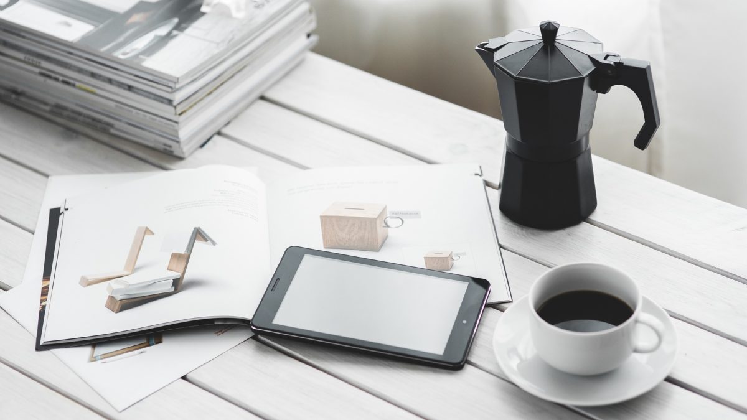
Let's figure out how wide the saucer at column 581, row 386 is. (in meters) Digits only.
0.135

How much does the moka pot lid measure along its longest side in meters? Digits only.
0.096

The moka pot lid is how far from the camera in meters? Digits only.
0.940

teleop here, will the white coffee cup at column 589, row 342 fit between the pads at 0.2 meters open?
Yep

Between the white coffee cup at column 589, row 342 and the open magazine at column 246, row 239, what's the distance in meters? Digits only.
0.340

